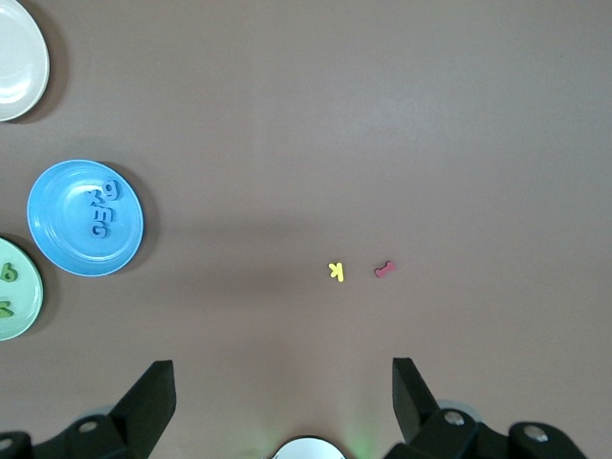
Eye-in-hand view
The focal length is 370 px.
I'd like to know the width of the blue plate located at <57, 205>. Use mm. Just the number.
195
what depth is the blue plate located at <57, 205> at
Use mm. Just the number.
624
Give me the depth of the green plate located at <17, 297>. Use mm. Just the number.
661
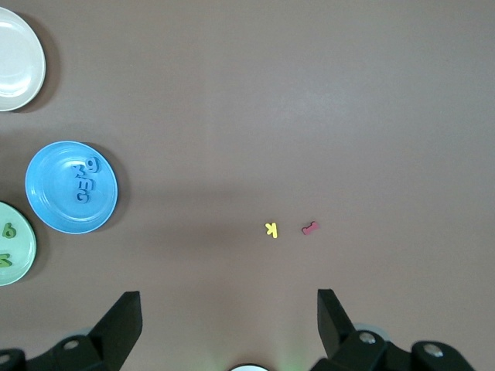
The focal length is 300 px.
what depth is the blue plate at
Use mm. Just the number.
643
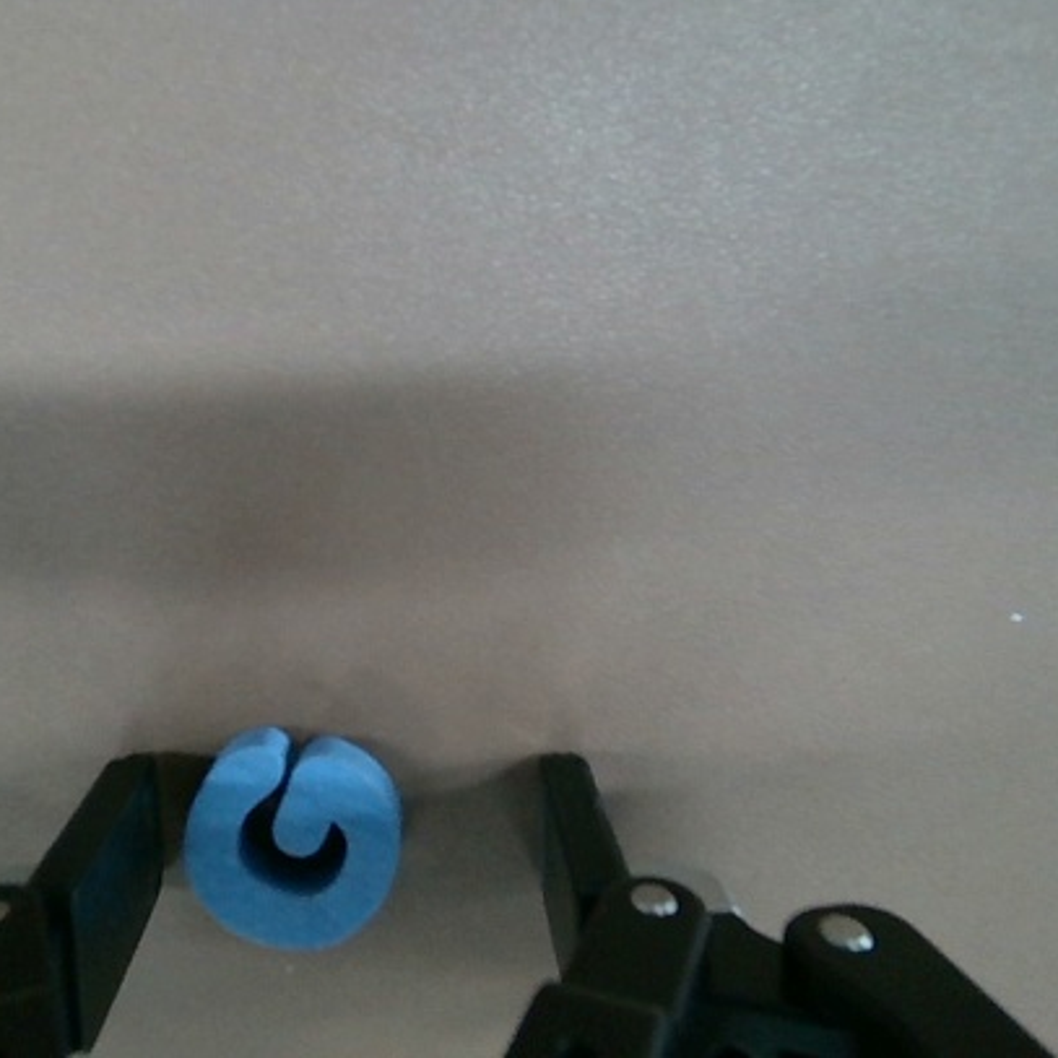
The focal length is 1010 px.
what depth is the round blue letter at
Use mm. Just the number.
144
